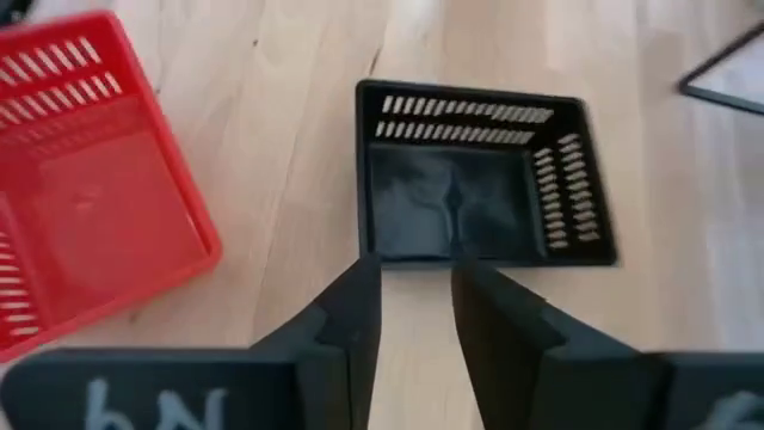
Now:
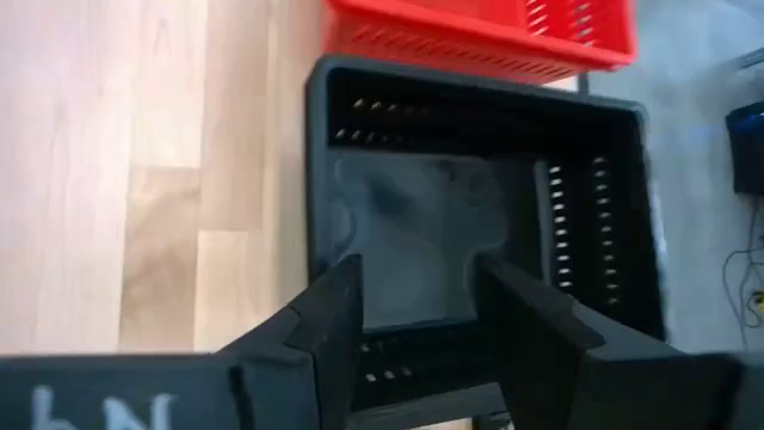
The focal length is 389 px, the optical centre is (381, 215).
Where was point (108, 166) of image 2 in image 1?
hidden
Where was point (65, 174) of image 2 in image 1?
hidden
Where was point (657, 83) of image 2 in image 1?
out of view
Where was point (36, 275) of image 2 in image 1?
out of view
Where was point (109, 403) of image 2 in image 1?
on the gripper
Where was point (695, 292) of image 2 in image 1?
out of view
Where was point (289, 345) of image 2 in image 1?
on the gripper
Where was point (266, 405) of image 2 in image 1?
on the gripper
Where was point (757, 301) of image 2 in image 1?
out of view
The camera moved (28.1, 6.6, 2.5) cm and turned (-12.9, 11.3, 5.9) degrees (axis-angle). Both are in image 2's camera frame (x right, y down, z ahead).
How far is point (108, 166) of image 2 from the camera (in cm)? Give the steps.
Match in image 1: hidden, so can't triangulate
Depth ≈ 26.9 cm
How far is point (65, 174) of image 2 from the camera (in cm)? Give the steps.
Match in image 1: hidden, so can't triangulate
Depth ≈ 25.9 cm
